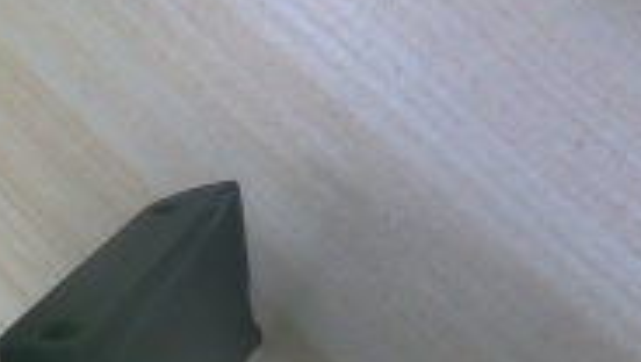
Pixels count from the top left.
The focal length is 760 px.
Which is closest to the camera between the point at (x=172, y=241) and the point at (x=569, y=255)? I'd say the point at (x=172, y=241).
Given 20 centimeters, is the point at (x=381, y=353) nearer the camera than that? yes
How far is the point at (x=346, y=273) from where the picture was taken? Its depth is about 11.0 centimeters.
